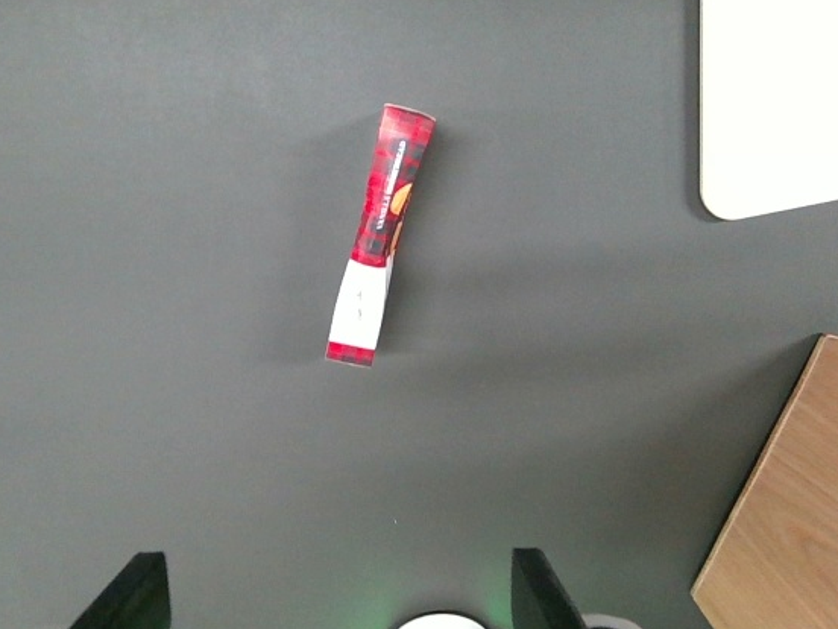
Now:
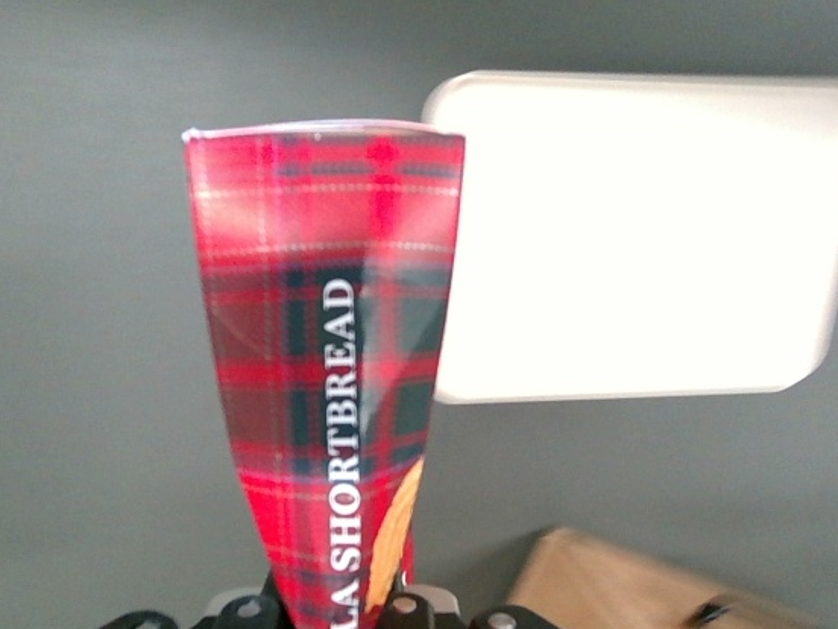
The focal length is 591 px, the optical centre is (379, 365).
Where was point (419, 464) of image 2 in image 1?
moved
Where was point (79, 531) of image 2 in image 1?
[415, 378]
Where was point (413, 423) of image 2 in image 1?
moved
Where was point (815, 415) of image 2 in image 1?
out of view
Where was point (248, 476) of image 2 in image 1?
moved
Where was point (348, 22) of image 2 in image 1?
out of view
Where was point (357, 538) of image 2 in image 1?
moved
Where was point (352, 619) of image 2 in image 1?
moved
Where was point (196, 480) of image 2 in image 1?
[507, 324]
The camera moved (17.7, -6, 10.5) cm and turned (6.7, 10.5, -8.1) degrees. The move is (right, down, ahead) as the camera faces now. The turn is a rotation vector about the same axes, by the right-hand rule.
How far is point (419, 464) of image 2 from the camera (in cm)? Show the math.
Match in image 1: it moved, so can't triangulate
Depth by eye ≈ 10.4 cm
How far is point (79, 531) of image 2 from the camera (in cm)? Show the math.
Match in image 1: (415, 378)
Lens distortion: small
With the camera's turn undone = (415, 378) rotated by (-6.7, -10.5, 8.1) degrees = (299, 445)
Disparity in x = 299 − 79 = 220 px
Pixels from centre = 299 − 379 = -80 px
Depth = (focal length × move right − pixels from centre × move ahead) / disparity = (591 × 17.7 − (-80) × 10.5) / 220 = (10460.7 − (-840)) / 220 = 11300.7 / 220 = 51.4 cm
